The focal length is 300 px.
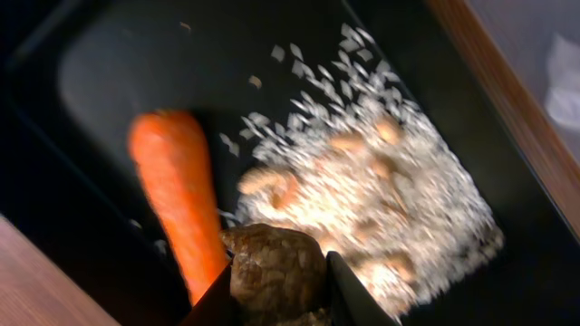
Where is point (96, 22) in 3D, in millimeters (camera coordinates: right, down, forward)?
(-98, -71, 146)

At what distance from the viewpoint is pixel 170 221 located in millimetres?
139

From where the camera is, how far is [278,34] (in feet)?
0.48

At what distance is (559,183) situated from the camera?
0.16m

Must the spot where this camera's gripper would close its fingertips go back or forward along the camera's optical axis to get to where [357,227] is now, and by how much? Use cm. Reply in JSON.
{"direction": "forward", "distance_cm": 5.7}

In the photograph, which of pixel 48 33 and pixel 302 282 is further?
pixel 48 33

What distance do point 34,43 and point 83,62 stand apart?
0.03 meters

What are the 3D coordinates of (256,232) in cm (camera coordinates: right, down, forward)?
(-1.0, 1.9, 8.2)

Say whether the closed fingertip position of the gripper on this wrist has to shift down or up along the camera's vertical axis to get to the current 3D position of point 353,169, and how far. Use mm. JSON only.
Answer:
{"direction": "up", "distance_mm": 30}

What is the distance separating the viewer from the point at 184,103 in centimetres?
15.4

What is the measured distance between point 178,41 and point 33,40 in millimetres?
74

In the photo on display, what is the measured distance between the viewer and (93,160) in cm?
16.2

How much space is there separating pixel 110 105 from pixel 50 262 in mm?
80

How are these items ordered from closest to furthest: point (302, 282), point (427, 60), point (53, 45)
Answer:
point (302, 282) → point (427, 60) → point (53, 45)

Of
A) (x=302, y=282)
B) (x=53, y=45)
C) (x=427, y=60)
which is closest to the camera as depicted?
(x=302, y=282)

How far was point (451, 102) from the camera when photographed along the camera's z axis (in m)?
0.13

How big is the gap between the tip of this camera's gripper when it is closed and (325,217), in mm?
62

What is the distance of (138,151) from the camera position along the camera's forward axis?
0.13 meters

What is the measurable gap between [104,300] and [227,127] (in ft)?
0.33

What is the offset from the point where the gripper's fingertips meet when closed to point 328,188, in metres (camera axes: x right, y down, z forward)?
(0.021, -0.021, 0.058)

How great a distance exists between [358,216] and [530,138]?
0.10 metres

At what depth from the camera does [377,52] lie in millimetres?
147

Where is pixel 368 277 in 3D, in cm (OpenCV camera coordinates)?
(4.2, 6.1, 15.7)

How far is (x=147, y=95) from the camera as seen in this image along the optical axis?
0.15 m

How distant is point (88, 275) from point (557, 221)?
8.40 inches

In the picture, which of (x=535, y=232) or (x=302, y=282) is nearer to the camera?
(x=302, y=282)
